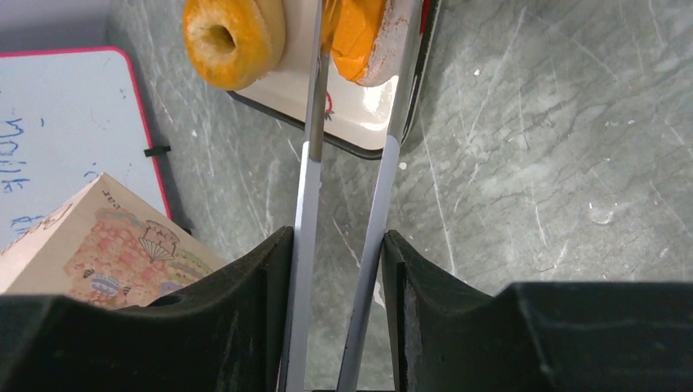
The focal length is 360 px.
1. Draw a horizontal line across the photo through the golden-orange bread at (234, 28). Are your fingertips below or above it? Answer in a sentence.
The fingertips appear below the golden-orange bread at (234, 28) in the photo.
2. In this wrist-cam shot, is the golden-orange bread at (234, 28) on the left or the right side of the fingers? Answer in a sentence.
It's left for the golden-orange bread at (234, 28).
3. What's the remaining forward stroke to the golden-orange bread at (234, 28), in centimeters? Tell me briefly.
Close to 20.1 cm.
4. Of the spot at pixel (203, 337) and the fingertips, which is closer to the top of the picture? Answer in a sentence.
The fingertips are closer to the top edge than the spot at pixel (203, 337).
